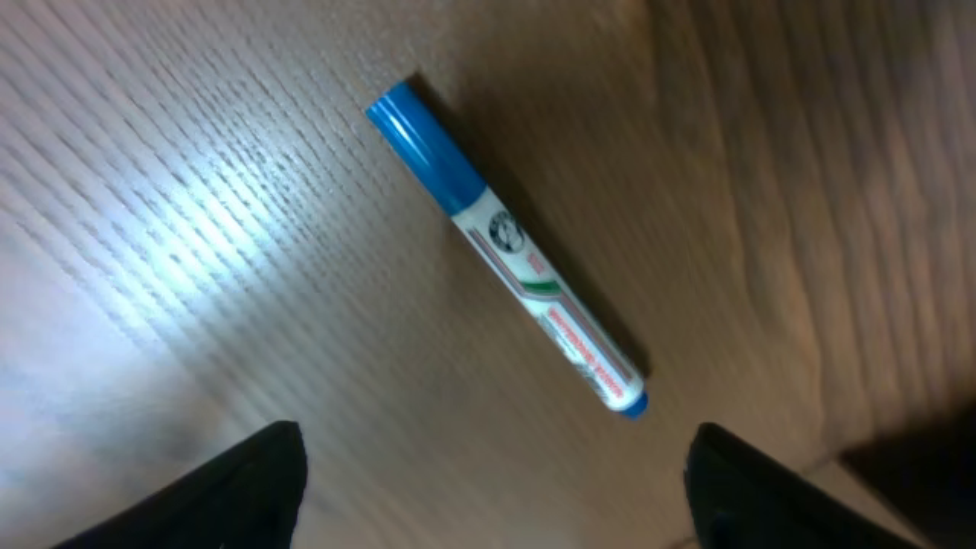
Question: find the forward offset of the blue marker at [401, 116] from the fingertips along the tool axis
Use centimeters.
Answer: 6.8 cm

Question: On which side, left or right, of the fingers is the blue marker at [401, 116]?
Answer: left

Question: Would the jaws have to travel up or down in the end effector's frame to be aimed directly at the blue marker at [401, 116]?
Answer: up

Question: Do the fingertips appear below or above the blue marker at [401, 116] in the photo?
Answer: below

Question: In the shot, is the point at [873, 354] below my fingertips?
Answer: no

